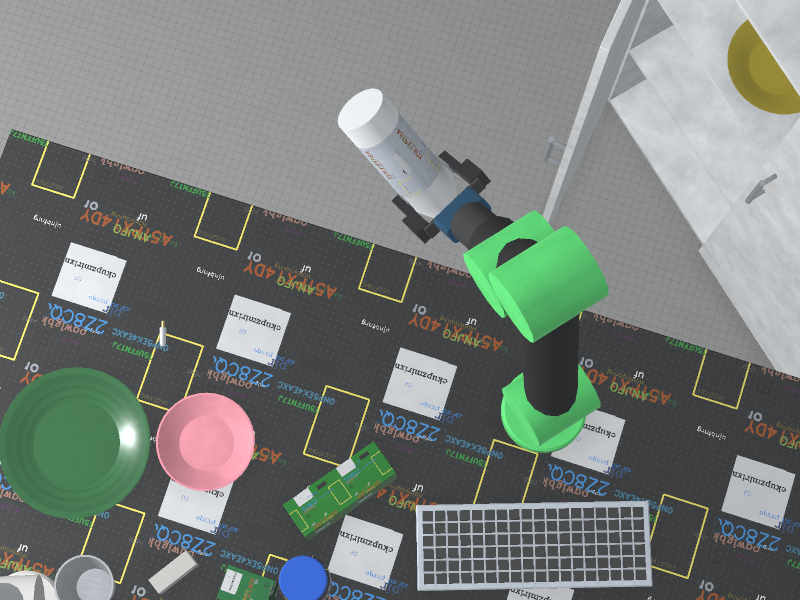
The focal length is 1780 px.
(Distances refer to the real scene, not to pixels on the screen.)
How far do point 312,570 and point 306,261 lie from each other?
19.70 inches

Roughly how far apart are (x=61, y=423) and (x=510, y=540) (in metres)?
0.719

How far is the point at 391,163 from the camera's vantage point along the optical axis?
2502 millimetres

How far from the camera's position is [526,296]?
6.866 feet

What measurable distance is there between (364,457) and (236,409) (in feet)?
0.758

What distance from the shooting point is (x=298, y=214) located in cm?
366.0

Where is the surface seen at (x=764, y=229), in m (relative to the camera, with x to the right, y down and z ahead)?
(0.652, -0.126, 3.176)

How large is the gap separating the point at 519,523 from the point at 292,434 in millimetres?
377

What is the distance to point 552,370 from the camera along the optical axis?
2356 mm

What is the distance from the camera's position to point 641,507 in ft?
8.944

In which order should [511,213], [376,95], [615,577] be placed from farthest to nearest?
[511,213]
[615,577]
[376,95]

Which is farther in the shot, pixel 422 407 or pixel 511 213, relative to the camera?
pixel 511 213

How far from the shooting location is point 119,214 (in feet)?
9.287

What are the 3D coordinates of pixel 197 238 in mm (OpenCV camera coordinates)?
(-322, -98, 2823)

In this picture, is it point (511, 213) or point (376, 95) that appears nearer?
point (376, 95)

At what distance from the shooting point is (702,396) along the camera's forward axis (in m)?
2.776

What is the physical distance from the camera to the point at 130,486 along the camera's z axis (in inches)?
107.31

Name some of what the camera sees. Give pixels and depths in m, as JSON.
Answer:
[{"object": "box", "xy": [340, 491], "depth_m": 2.645}, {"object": "block", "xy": [173, 572], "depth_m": 2.687}]
